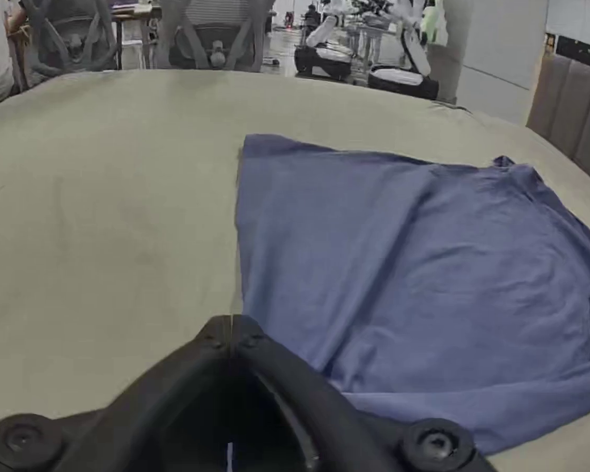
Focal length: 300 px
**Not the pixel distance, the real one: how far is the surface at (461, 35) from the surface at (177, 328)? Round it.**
138 in

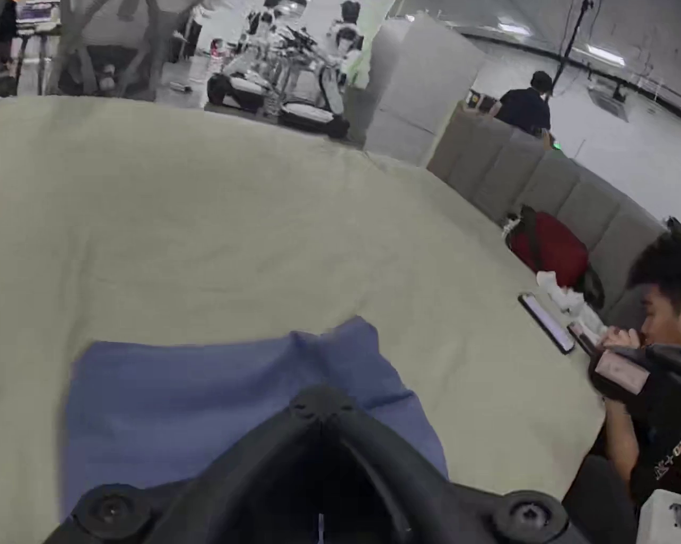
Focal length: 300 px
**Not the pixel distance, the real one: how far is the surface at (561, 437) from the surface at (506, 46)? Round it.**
334 in

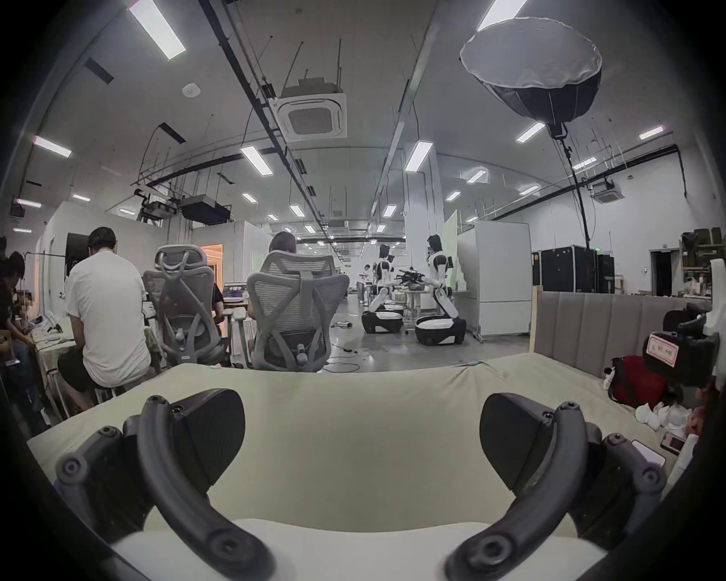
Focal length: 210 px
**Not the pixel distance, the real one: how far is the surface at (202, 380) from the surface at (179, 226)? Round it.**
286 in

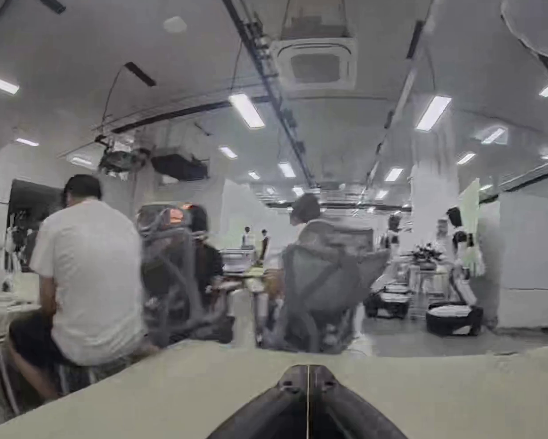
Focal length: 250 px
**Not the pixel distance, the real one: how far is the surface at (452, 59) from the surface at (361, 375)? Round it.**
229 in

